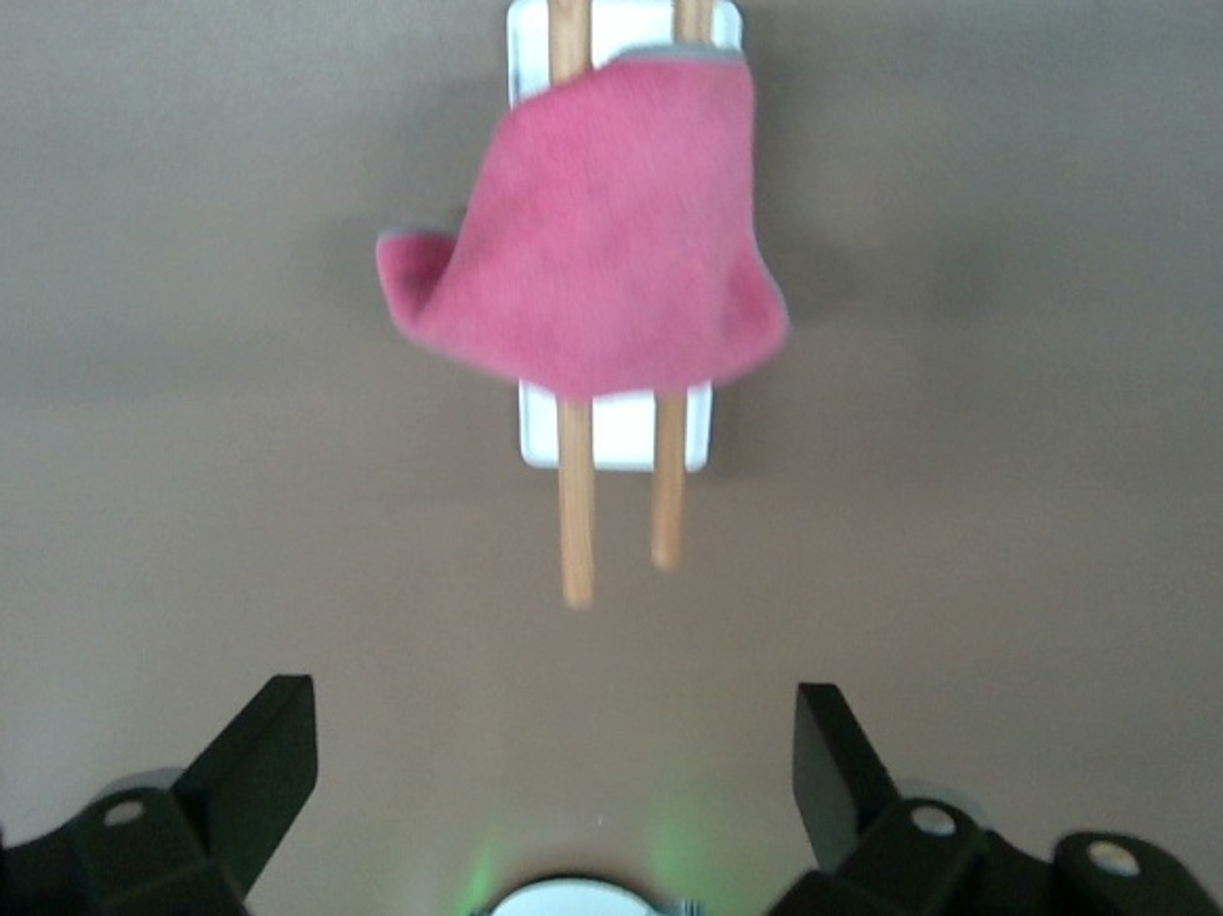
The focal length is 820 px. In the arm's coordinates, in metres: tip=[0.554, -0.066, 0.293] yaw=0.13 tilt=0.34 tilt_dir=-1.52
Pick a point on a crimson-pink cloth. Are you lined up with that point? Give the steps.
Crimson-pink cloth: pixel (604, 269)
Going straight down, the gripper lands at: (589, 409)
Gap right in the picture: about 0.007 m
Gap up in the picture: about 0.055 m
Picture right, in the arm's axes = (cos(yaw), sin(yaw)) = (cos(0.13), sin(0.13)) = (0.992, 0.130)
Picture up, in the arm's axes = (-sin(yaw), cos(yaw)) = (-0.130, 0.992)
Move = gap right * picture right + gap up * picture up = 0.007 * (0.992, 0.130) + 0.055 * (-0.130, 0.992) = (0.000, 0.055) m
New position = tip + move = (0.554, -0.066) + (0.000, 0.055) = (0.554, -0.011) m
Length of the move = sqrt(0.000^2 + 0.055^2) = 0.055 m
Lined up (within 0.02 m)? 0.055 >= 0.02, so no
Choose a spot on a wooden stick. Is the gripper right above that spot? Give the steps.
Wooden stick: pixel (570, 3)
Going straight down, the gripper lands at: (589, 409)
Gap right in the picture: about -0.002 m
Gap up in the picture: about 0.139 m
Picture right, in the arm's axes = (cos(yaw), sin(yaw)) = (cos(0.13), sin(0.13)) = (0.992, 0.130)
Picture up, in the arm's axes = (-sin(yaw), cos(yaw)) = (-0.130, 0.992)
Move = gap right * picture right + gap up * picture up = -0.002 * (0.992, 0.130) + 0.139 * (-0.130, 0.992) = (-0.020, 0.138) m
New position = tip + move = (0.554, -0.066) + (-0.020, 0.138) = (0.534, 0.072) m
Length of the move = sqrt((-0.020)^2 + 0.138^2) = 0.139 m
Lined up (within 0.02 m)? 0.139 >= 0.02, so no
